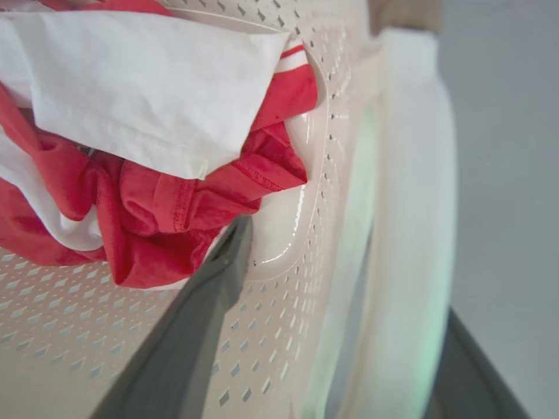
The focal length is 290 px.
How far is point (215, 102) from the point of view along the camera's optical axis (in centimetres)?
18.3

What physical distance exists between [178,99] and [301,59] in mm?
81

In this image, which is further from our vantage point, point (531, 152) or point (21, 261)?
point (21, 261)

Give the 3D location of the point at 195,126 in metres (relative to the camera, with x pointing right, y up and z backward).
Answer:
(-0.052, 0.052, -0.183)

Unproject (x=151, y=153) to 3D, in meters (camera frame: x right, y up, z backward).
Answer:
(-0.077, 0.034, -0.178)

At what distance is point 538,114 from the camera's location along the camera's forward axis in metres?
0.172

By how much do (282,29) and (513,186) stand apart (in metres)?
0.190

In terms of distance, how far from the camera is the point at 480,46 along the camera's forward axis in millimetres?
169

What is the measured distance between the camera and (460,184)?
0.197m

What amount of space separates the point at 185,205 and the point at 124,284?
70 millimetres

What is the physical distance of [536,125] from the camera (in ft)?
0.572

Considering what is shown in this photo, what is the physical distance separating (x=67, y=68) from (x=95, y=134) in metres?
0.036

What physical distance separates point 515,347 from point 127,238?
12.42 inches

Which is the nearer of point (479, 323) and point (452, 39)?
point (452, 39)

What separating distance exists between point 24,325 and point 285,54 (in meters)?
0.243

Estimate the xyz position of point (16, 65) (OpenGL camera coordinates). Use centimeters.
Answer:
(-13.5, 7.4, -15.0)

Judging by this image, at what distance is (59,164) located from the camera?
0.171 metres

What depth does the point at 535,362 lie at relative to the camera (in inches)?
8.76

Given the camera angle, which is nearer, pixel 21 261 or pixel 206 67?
pixel 206 67

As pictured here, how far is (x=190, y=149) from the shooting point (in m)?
0.182

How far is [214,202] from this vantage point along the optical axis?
0.198 metres
